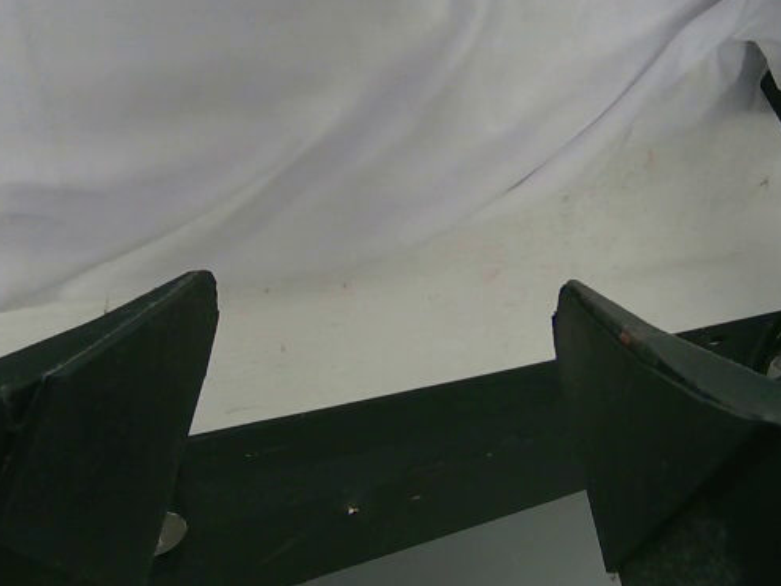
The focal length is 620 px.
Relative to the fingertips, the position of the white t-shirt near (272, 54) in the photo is higher.
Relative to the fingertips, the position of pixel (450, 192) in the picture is higher.
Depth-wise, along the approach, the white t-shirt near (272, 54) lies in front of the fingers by 99 millimetres.
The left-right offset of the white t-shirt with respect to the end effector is 42 millimetres to the left.
